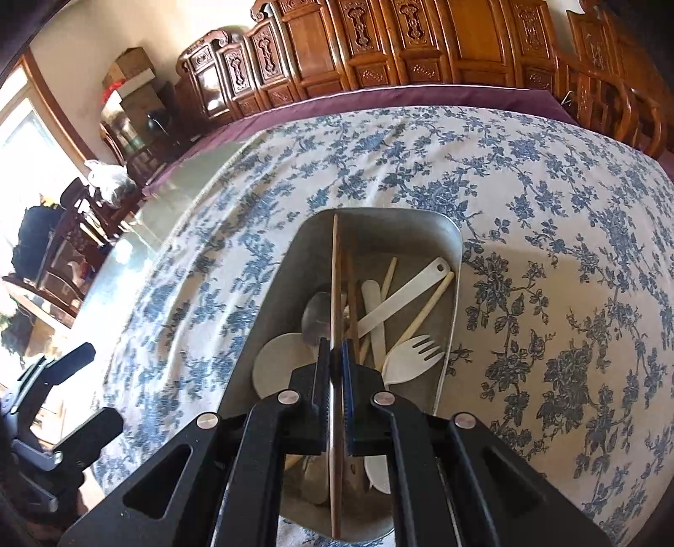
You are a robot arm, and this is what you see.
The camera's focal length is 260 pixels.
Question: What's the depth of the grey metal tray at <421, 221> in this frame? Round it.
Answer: 18 centimeters

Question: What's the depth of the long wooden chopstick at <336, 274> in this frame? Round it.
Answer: 16 centimeters

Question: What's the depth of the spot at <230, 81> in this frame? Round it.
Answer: 104 centimeters

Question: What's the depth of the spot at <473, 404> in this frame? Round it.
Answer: 14 centimeters

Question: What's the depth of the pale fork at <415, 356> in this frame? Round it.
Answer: 16 centimeters

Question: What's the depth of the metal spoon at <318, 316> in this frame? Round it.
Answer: 18 centimeters

